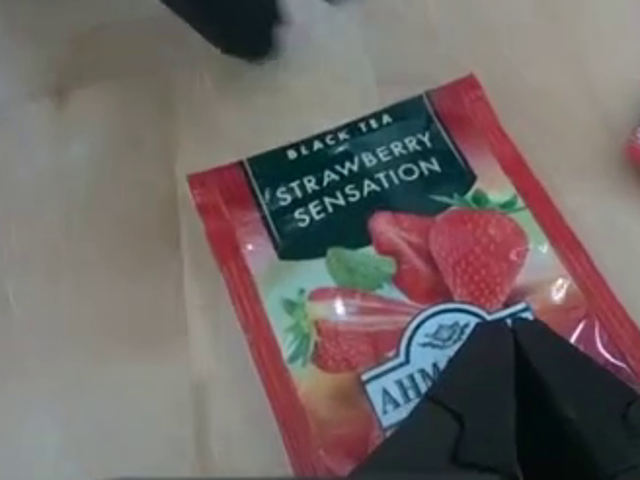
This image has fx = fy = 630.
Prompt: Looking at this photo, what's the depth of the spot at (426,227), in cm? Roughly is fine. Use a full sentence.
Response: In camera coordinates, the spot at (426,227) has a depth of 12 cm.

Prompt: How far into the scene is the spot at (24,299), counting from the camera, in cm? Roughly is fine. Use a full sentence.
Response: Looking through the camera, the spot at (24,299) is about 14 cm away.

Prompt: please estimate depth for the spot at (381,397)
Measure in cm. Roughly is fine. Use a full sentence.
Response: In camera coordinates, the spot at (381,397) has a depth of 11 cm.

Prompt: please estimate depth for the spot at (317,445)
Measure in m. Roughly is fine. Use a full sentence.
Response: The camera sees the spot at (317,445) at a depth of 0.11 m.

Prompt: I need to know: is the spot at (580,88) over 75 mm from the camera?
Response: yes

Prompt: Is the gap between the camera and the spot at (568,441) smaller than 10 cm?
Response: yes

